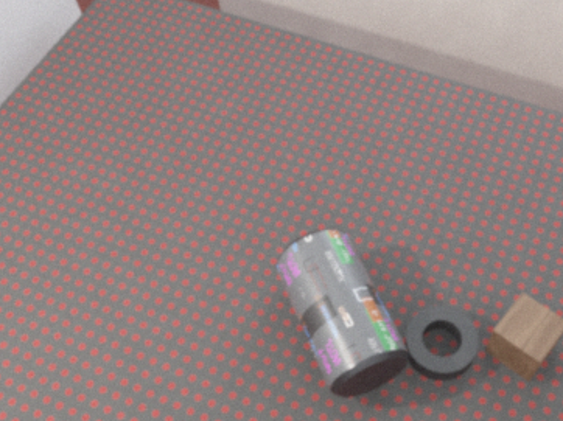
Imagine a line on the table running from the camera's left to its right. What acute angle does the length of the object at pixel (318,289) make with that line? about 69 degrees
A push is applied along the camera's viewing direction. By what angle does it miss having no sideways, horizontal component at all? about 34 degrees
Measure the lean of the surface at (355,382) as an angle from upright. about 1 degree
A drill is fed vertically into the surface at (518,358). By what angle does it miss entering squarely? about 89 degrees
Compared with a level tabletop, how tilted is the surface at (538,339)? about 0 degrees
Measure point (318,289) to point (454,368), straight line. about 12 centimetres
